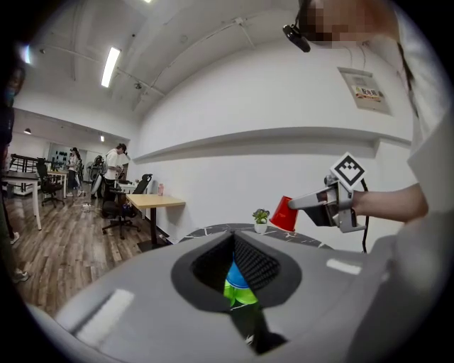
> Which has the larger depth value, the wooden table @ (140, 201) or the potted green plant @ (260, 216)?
wooden table
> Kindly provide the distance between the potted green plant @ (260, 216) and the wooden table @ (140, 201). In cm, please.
121.1
